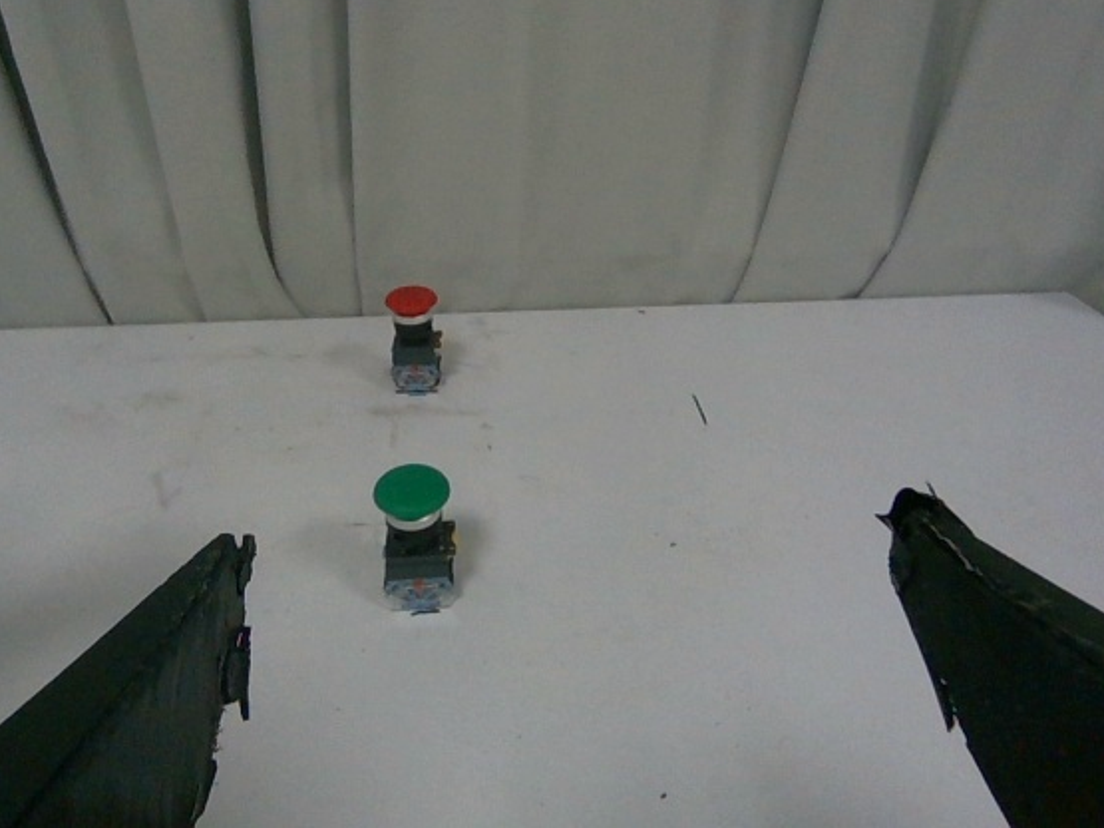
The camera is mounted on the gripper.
* **camera-to-red-capped button seen at x=408, y=301 distance (inches):** 23
